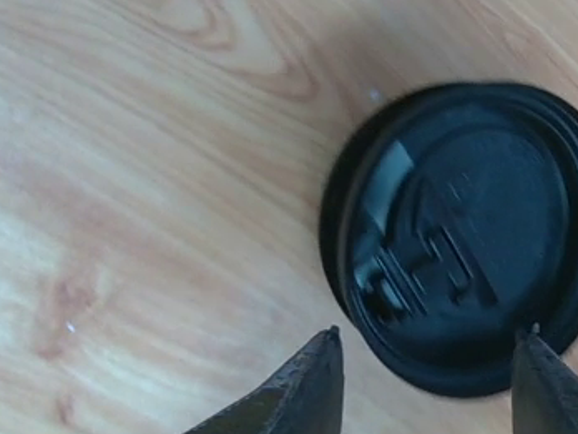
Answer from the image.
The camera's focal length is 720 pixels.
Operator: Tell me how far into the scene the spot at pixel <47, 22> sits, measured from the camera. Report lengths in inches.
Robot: About 8.7 inches.
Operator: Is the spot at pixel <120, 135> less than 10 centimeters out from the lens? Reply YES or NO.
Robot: NO.
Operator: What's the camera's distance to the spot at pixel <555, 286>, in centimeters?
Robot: About 21.7 centimeters.
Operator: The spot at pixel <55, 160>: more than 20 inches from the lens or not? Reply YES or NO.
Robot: NO.
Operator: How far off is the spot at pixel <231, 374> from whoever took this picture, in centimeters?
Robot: About 24.3 centimeters.
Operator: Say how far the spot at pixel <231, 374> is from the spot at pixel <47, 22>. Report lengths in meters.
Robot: About 0.119 meters.
